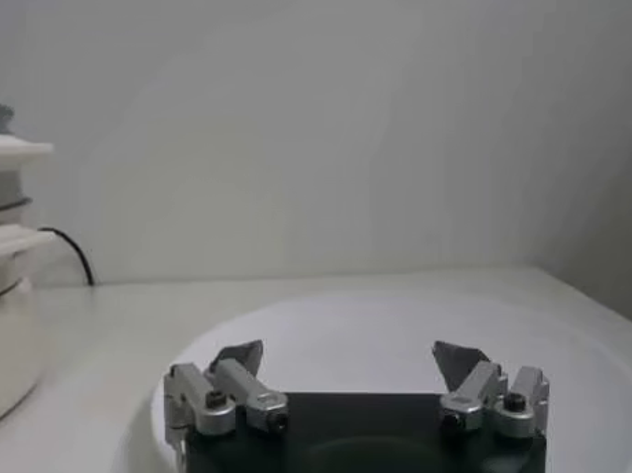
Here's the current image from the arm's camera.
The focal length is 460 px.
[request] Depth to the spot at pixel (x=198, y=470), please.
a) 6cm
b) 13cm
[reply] b) 13cm
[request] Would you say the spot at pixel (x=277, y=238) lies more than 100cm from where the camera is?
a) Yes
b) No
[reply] b) No
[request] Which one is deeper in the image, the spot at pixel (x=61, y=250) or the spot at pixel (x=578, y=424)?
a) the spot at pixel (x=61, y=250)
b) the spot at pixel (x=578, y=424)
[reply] a) the spot at pixel (x=61, y=250)
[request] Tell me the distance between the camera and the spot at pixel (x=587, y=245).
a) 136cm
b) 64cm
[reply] b) 64cm
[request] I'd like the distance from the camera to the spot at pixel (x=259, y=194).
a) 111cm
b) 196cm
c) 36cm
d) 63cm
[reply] d) 63cm
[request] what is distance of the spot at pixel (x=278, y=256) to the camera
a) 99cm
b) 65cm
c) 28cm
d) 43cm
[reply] b) 65cm
